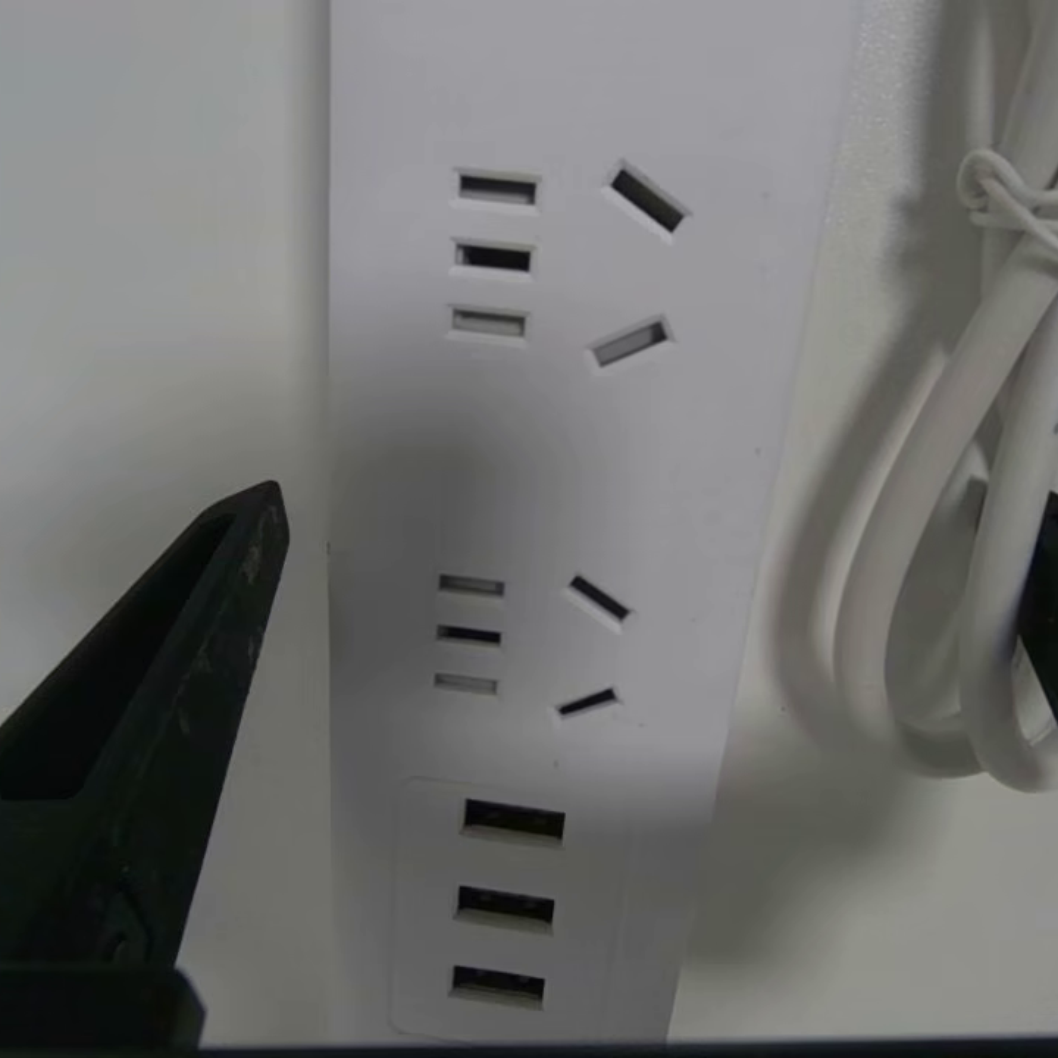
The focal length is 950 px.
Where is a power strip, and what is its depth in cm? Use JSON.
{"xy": [582, 144], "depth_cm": 8.8}
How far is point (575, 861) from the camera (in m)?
0.121
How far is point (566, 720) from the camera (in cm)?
11.3
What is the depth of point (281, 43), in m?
0.116
